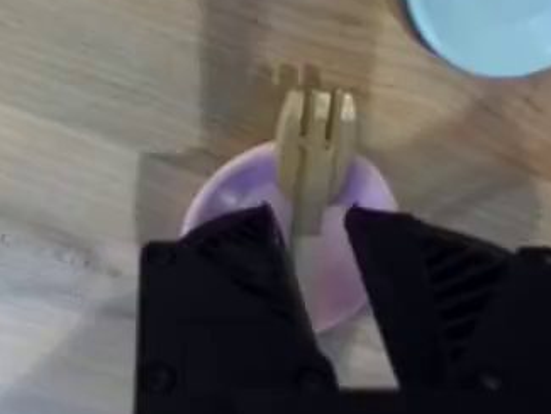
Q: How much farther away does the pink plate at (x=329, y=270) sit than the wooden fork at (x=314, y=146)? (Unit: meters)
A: ~0.034 m.
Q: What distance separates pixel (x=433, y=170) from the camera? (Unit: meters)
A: ~0.242 m.
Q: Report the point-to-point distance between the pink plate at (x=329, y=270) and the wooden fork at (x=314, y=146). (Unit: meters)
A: ~0.055 m.
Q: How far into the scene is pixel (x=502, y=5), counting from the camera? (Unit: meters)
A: ~0.218 m.
